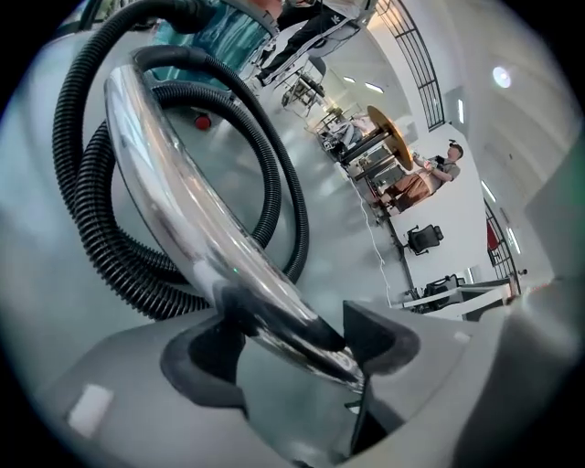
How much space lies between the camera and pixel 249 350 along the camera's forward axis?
0.184 meters

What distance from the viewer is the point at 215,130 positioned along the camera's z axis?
1.059 feet

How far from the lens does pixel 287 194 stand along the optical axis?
0.451 m

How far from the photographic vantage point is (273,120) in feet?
2.251

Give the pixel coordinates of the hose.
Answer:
(101, 238)

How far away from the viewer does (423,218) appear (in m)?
2.649

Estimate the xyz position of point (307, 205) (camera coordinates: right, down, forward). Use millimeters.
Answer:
(47, -113, 519)

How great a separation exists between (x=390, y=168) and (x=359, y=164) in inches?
36.76

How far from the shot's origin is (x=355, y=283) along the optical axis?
0.538 metres

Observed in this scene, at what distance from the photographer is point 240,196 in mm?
305

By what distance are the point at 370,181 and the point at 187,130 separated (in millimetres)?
4079

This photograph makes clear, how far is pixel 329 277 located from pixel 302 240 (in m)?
0.172

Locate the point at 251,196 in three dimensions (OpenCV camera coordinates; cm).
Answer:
(-10.8, -9.5, 32.9)

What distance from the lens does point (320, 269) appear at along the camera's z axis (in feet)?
1.340

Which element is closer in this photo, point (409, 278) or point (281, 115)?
point (281, 115)

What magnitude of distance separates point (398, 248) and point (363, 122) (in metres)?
3.074

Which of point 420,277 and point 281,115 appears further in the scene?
point 420,277

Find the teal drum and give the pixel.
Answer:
[214,32]

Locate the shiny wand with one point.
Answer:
[184,191]

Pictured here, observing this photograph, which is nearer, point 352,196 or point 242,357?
point 242,357
